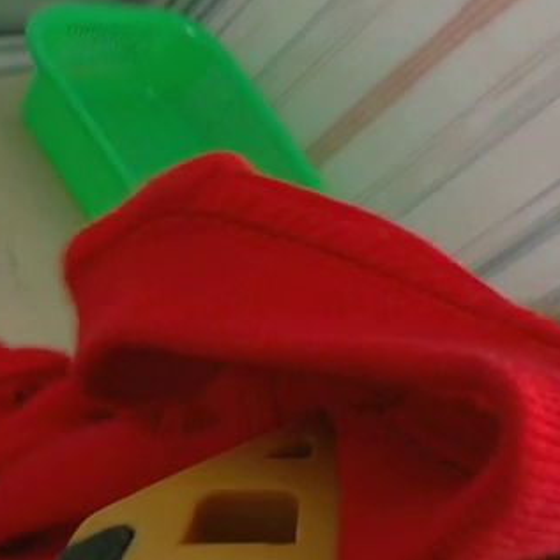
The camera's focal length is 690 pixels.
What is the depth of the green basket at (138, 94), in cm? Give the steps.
Actual span ≈ 25.1 cm
Edge pixels: (25, 117), (254, 88)
Apparent span = √((254 - 25)² + (117 - 88)²) = 231 px
Depth = focal length · actual span / apparent span = 690 · 25.1 / 231 = 75.0 cm
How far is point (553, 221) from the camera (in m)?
0.74
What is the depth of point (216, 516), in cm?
7.1
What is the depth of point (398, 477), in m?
0.07
